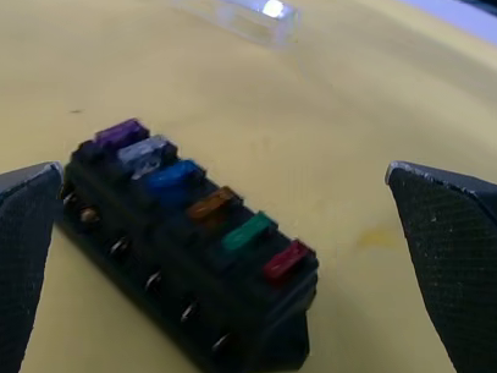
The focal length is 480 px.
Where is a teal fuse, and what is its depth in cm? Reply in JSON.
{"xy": [258, 223], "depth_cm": 16.7}
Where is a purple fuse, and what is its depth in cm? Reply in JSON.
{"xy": [127, 133], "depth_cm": 20.0}
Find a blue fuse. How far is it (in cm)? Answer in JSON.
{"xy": [141, 158], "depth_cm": 18.8}
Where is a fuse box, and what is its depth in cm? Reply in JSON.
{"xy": [209, 265], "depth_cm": 15.1}
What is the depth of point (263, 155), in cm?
25.4
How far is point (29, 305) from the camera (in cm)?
8.3
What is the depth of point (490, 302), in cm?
7.0
